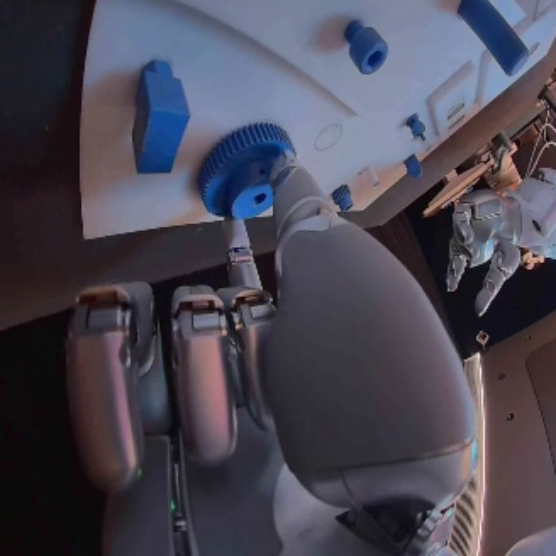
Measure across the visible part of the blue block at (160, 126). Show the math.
Actual span ≈ 3.0 cm
Opposite edges: (155, 173), (168, 64)
Span in the image = √((168 − 155)² + (173 − 64)²) = 110 px
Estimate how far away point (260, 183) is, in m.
0.118
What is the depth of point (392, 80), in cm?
11.6
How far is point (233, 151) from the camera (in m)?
0.102
